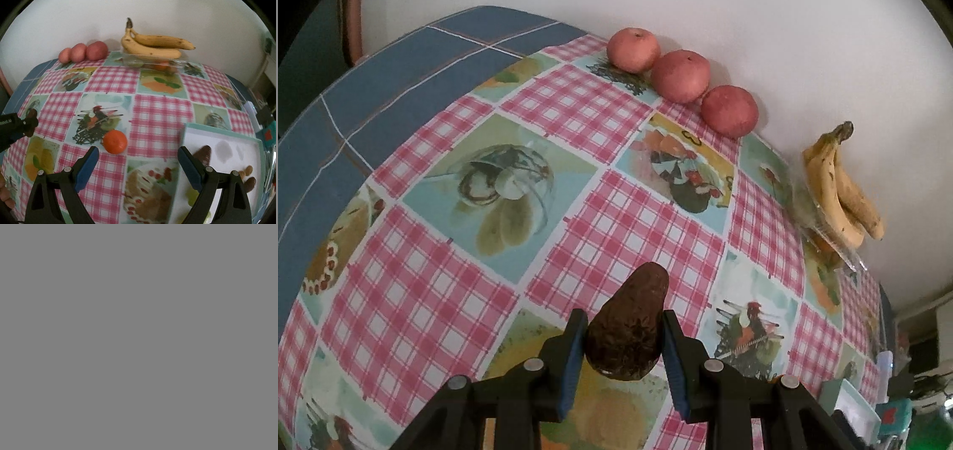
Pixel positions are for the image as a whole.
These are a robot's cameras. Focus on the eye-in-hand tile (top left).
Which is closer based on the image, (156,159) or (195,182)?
(195,182)

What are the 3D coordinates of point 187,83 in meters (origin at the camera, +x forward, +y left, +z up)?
(0.250, -0.132, 0.094)

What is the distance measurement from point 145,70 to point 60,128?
255 millimetres

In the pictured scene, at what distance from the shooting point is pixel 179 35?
27.5 cm

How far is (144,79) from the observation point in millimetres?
245

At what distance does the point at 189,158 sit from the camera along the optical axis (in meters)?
0.08

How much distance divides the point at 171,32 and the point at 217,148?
1.277ft

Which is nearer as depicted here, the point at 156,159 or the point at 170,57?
the point at 156,159

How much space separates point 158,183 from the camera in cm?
13.5

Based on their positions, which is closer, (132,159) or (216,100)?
(132,159)

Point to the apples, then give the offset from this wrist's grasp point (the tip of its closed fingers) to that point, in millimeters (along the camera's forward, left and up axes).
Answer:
(83,52), offset (159, 197, 276)

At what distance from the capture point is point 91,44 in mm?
277

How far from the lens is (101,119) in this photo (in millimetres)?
189

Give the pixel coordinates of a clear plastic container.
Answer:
(155, 62)

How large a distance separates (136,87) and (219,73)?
1.239 feet

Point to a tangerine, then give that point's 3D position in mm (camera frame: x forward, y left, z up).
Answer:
(115, 141), at (141, 30, -32)

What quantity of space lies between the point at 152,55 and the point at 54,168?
0.32 meters

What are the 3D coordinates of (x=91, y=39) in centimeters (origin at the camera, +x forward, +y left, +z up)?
(31.9, 19.3, 32.8)

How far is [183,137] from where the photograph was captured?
5.60 inches

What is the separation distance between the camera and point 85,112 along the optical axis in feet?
0.64
